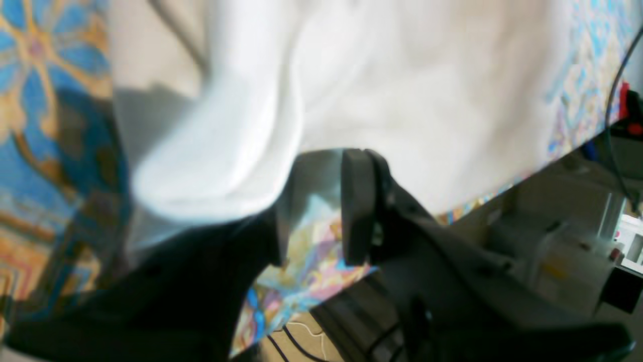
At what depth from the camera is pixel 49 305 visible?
0.334 ft

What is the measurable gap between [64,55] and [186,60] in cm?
3.6

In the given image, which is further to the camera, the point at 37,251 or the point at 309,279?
the point at 309,279

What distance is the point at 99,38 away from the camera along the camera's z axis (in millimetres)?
90

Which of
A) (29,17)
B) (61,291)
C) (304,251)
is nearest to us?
(29,17)

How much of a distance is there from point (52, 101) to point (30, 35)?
0.020 metres

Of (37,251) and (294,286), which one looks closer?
(37,251)

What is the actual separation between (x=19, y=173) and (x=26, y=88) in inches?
1.10

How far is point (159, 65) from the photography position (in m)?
0.100

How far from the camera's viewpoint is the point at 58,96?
8.9cm

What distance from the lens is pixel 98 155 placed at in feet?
0.324

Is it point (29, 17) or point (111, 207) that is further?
point (111, 207)

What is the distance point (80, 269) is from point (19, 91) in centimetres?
6.6

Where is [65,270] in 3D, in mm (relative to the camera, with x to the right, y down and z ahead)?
(-99, 33, 102)

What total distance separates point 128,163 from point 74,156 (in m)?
0.018

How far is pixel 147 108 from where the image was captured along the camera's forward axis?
97mm

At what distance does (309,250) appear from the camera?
0.162 m

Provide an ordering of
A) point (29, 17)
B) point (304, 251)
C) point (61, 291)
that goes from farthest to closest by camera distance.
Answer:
point (304, 251)
point (61, 291)
point (29, 17)

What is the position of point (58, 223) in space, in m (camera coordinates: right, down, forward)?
(-0.097, 0.015, 0.098)

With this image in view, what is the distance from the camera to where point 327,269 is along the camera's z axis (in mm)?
173

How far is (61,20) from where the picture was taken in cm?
8.5

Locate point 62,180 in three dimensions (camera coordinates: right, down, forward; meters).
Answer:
(-0.093, -0.001, 0.095)

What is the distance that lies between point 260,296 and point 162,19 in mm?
137
